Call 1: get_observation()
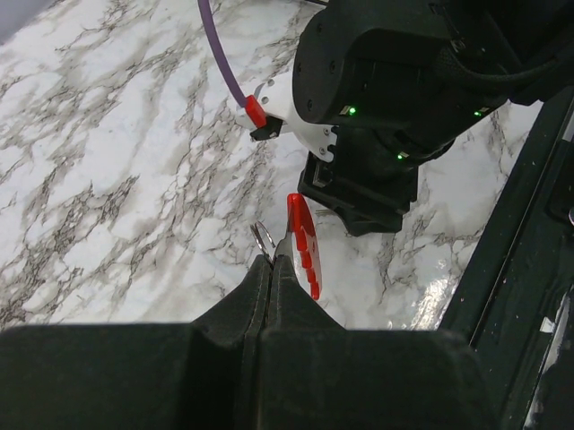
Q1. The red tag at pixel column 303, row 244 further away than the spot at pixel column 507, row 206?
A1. No.

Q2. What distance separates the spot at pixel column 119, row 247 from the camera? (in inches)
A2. 15.4

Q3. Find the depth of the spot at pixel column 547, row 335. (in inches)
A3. 13.6

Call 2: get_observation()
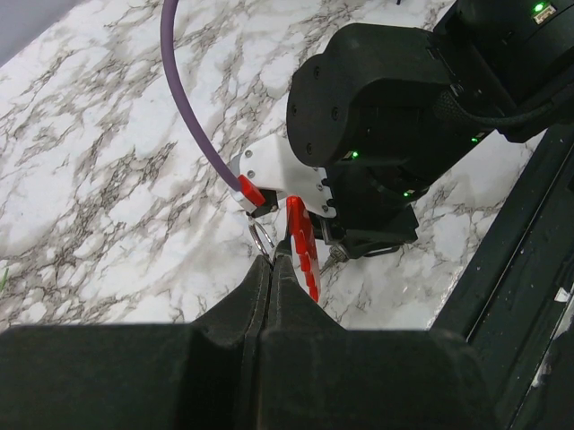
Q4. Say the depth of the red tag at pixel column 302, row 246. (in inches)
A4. 8.3

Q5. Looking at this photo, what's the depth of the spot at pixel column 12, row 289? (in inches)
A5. 16.0

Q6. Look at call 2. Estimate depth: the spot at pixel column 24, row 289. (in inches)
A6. 15.9

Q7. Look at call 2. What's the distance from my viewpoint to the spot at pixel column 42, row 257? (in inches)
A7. 16.4

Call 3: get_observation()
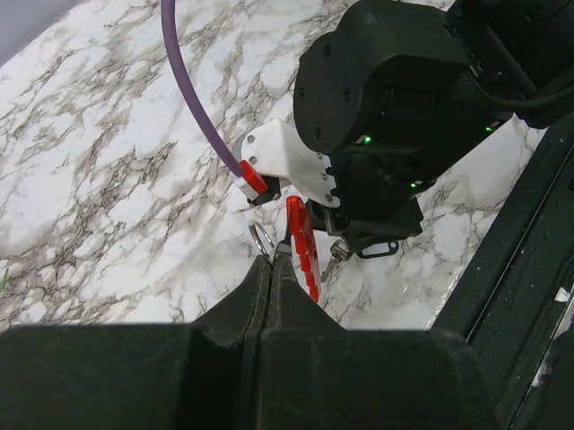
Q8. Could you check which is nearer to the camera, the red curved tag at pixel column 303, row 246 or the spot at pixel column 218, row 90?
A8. red curved tag at pixel column 303, row 246

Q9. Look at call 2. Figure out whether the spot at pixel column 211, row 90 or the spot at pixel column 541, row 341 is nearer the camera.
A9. spot at pixel column 541, row 341

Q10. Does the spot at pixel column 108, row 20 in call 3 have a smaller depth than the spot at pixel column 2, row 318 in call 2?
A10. No.

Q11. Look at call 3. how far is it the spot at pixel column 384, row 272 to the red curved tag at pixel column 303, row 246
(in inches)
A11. 7.8

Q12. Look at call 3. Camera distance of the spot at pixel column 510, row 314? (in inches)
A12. 14.0

